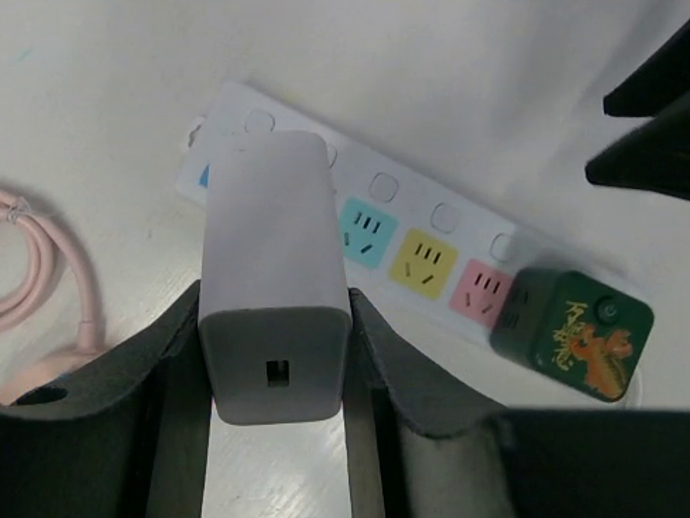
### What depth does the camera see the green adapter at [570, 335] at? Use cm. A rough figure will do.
29

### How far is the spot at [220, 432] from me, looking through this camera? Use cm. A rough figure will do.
35

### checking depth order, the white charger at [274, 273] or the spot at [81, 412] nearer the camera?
spot at [81, 412]

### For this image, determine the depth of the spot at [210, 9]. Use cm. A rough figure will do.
35

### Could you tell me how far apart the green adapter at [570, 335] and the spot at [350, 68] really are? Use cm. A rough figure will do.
21

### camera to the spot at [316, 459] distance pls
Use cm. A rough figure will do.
36

